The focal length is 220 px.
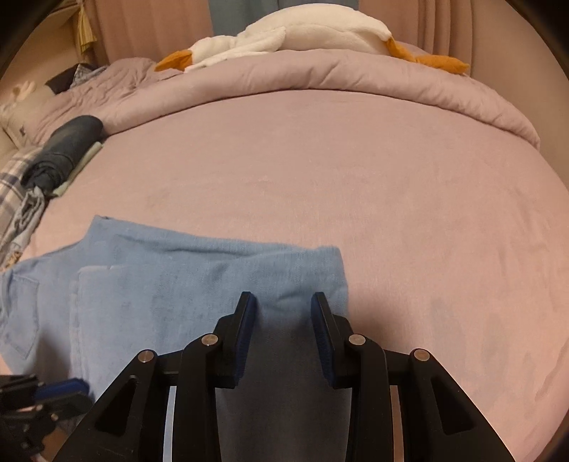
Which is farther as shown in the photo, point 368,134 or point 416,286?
point 368,134

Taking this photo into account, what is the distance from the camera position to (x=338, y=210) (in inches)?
7.39

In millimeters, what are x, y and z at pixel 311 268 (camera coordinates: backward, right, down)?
(-152, 19, 19)

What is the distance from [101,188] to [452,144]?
582mm

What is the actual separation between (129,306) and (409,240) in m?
0.242

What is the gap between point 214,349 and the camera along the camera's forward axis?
7.3cm

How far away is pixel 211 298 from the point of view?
0.147 metres

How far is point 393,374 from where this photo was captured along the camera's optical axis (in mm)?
65

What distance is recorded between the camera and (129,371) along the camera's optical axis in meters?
0.055

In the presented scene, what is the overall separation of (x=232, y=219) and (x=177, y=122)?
0.999 feet

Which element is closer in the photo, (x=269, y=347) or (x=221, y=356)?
(x=221, y=356)

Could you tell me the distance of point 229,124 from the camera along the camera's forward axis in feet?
0.987

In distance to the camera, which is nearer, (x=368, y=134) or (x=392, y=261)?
(x=392, y=261)

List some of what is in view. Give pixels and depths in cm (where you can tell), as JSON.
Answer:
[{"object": "plaid cloth", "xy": [14, 188]}, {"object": "rolled pink quilt", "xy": [320, 78], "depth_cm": 31.1}, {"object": "white plush goose", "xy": [302, 32]}, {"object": "jeans", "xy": [177, 284]}]

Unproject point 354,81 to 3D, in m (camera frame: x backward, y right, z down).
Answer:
(-0.303, 0.128, -0.288)

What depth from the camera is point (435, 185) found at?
0.195m

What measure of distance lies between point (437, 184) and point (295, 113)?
0.228 m

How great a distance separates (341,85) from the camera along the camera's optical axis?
0.314 metres
